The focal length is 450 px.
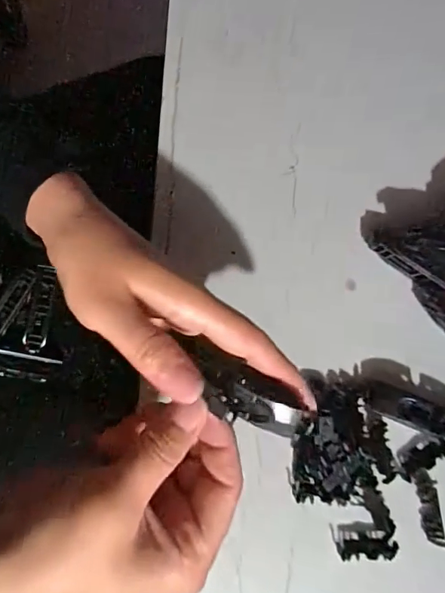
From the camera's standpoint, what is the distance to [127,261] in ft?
0.654

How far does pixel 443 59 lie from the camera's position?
1.517 ft

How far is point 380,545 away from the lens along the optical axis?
311 mm

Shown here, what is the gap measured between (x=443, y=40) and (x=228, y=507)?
0.472 metres

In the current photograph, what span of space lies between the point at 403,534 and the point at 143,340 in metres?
0.217

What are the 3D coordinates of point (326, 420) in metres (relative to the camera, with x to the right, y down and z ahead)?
(0.055, 0.066, 0.297)

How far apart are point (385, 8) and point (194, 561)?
0.484 metres

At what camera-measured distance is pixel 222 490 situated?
21.6cm

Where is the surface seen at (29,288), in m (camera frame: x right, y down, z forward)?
(-0.183, -0.012, 0.395)

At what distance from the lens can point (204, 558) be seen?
20.8 cm

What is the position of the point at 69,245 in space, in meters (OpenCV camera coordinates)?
(-0.074, -0.026, 0.199)

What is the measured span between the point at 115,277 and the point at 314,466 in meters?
0.176

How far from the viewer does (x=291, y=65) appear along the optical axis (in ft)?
1.620

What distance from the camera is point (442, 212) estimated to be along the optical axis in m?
0.313

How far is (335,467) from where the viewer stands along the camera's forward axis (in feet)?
0.982

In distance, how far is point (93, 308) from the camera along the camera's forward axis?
0.196 m

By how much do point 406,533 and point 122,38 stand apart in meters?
0.428
